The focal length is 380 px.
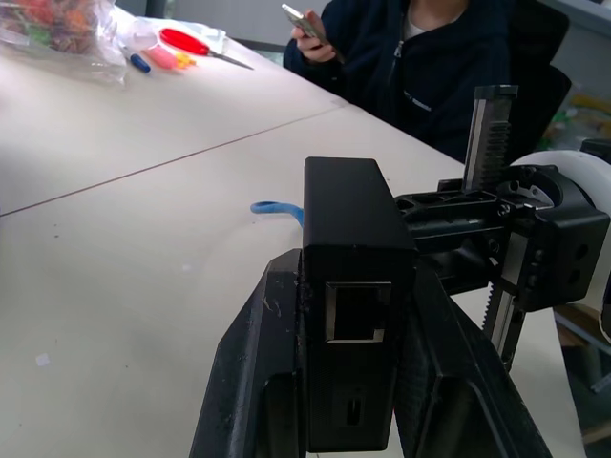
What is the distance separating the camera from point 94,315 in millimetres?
196

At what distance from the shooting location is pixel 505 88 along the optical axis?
131 mm

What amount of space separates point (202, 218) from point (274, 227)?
58 millimetres

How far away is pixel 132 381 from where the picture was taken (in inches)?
7.03

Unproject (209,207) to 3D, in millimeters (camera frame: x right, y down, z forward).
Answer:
(-77, -19, 302)

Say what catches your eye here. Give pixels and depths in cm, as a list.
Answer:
- box (347,216): 7.7 cm

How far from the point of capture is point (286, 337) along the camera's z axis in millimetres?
62

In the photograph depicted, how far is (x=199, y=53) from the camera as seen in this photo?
0.619m

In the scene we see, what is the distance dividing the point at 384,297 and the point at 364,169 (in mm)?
43

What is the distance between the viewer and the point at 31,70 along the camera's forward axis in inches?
14.57

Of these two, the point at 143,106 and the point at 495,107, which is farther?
the point at 143,106

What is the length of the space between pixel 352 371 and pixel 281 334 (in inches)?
0.91

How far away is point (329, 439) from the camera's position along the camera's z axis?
0.275 feet

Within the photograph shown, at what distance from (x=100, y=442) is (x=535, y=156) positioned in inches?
8.50

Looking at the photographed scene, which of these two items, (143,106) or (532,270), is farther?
(143,106)

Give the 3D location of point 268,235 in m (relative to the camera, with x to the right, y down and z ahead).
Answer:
(-0.029, 0.003, 0.302)

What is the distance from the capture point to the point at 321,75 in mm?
803

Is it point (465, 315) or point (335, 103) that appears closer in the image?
point (465, 315)
